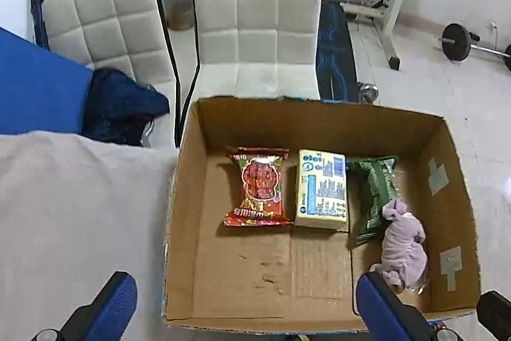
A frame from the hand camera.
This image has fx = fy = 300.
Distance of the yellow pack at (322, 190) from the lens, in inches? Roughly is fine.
14

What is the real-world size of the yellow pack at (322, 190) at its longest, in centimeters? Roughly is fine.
10

